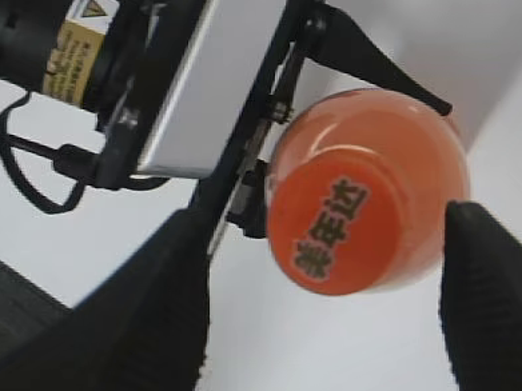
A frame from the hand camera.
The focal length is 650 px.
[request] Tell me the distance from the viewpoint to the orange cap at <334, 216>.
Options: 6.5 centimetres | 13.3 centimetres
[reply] 13.3 centimetres
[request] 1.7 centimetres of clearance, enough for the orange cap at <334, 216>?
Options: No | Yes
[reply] No
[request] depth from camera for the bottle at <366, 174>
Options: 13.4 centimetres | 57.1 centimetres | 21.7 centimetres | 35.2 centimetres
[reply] 13.4 centimetres
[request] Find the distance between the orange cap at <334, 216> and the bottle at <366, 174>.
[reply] 1.1 centimetres
